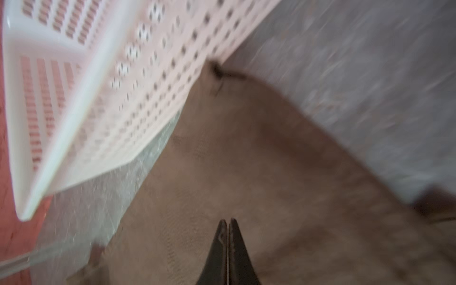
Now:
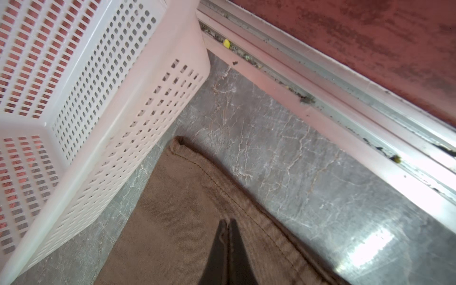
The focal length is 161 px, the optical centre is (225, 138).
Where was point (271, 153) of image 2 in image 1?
[392, 65]
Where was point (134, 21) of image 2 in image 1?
out of view
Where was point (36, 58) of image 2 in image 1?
out of view
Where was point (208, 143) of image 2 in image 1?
[277, 60]
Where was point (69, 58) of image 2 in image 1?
out of view
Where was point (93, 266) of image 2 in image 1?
[130, 201]
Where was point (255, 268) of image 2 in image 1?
[330, 240]
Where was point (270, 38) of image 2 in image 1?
out of view
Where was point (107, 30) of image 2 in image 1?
out of view
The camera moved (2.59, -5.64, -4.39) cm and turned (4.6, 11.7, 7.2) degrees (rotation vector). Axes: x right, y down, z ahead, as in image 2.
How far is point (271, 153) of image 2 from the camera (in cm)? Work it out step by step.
Same point in image 1: (392, 65)
Lens distortion: small, but non-square pixels can throw off triangulation
Depth ≈ 15.9 cm
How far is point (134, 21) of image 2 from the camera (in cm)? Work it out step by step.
Same point in image 1: out of view, so can't triangulate
Depth ≈ 22.0 cm
